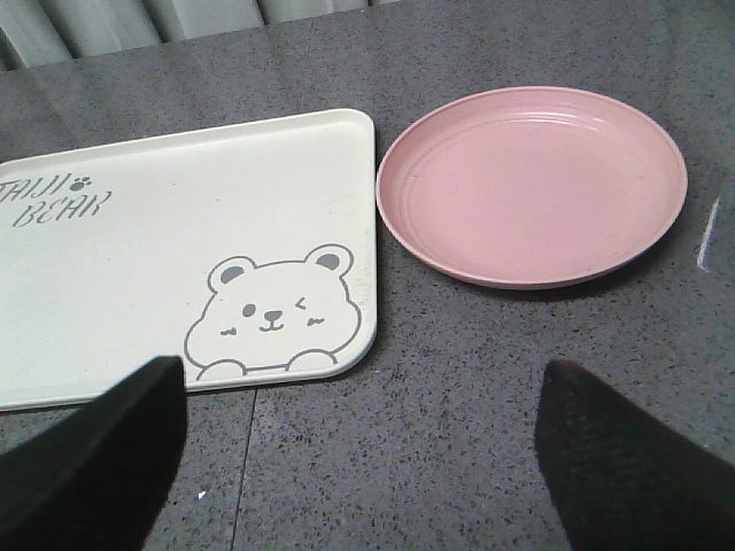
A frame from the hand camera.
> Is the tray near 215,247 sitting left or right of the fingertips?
Left
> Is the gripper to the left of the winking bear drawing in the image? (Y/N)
N
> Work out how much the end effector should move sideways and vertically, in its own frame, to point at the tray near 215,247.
Left: 11.1cm and down: 7.7cm
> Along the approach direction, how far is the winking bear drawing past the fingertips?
23.4cm
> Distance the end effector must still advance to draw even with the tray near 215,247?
30.6cm
